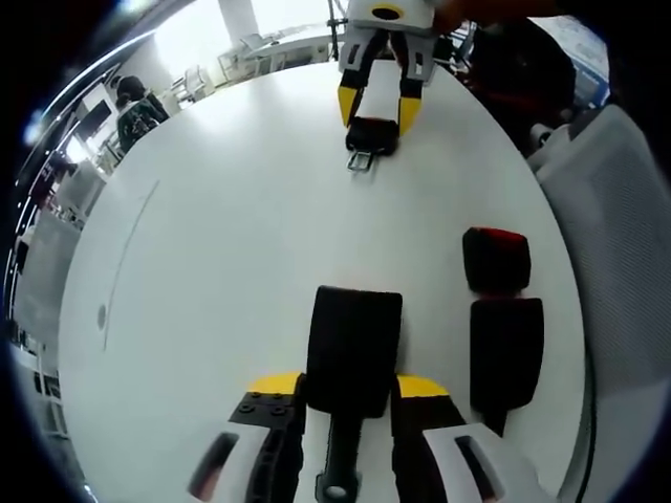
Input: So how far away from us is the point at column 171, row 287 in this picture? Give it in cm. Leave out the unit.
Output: 17.4
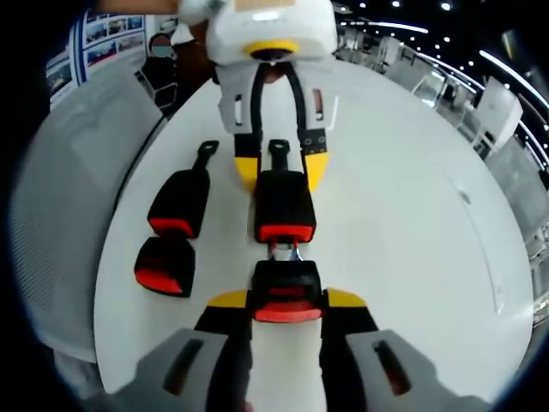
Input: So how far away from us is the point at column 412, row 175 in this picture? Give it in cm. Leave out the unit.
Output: 24.0
